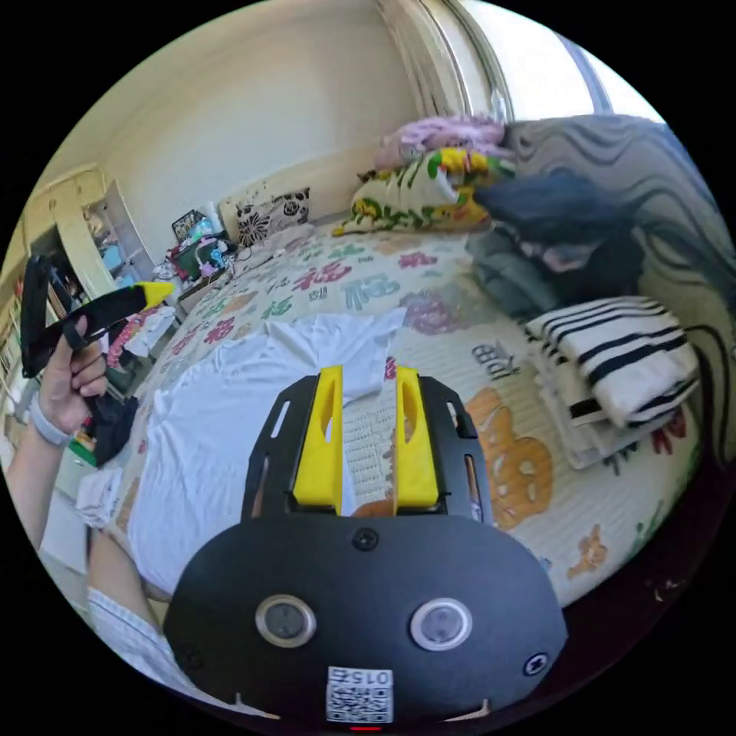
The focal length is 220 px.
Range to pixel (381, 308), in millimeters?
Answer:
429mm
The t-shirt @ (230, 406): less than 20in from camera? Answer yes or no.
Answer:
yes
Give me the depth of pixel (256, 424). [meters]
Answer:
0.307m
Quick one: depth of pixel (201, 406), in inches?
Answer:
14.7in
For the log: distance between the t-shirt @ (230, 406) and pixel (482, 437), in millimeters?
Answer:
405mm
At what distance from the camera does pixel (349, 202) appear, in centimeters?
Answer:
143.5cm
